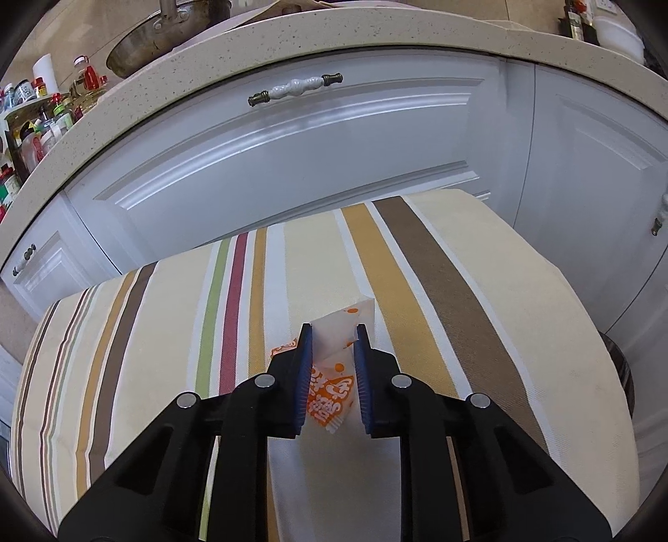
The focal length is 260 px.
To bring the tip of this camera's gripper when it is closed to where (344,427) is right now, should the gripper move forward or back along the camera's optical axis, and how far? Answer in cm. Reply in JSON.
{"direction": "back", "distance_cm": 1.8}

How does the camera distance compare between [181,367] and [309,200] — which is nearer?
[181,367]

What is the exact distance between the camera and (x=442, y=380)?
0.119 meters

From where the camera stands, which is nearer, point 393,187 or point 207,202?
point 207,202

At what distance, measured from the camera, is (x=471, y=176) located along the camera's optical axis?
18.25 inches

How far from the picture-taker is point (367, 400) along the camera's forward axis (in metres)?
0.077

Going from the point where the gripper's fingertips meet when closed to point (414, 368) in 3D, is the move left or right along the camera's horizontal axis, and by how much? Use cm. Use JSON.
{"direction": "right", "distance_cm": 4.3}

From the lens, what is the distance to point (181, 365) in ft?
0.509

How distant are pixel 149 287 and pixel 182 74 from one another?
0.253 meters

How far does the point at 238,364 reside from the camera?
15.0cm

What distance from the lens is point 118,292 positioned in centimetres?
23.8

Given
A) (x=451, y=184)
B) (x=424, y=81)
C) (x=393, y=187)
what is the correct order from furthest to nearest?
(x=451, y=184) > (x=393, y=187) > (x=424, y=81)

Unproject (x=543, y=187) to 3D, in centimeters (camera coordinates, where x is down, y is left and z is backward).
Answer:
(-16.8, -42.6, -37.7)

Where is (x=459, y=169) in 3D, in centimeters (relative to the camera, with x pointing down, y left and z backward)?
(-20.0, -24.7, -44.4)

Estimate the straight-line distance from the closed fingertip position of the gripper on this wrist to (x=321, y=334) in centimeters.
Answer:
1.1

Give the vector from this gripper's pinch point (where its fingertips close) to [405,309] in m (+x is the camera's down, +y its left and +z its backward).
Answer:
(-0.010, -0.045, -0.026)

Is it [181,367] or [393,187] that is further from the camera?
[393,187]

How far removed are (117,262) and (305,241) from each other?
0.380 metres

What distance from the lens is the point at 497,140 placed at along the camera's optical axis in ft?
1.358

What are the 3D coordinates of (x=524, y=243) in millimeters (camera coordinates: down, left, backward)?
(-22, -159, -173)

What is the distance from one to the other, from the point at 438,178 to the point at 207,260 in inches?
16.57

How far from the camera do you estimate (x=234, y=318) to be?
0.179 metres

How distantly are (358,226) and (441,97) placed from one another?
1.012ft

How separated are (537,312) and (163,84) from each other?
42.4cm

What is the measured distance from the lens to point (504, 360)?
116 millimetres

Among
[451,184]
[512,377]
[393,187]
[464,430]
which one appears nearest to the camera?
[464,430]

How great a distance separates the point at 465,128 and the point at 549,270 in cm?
35.7
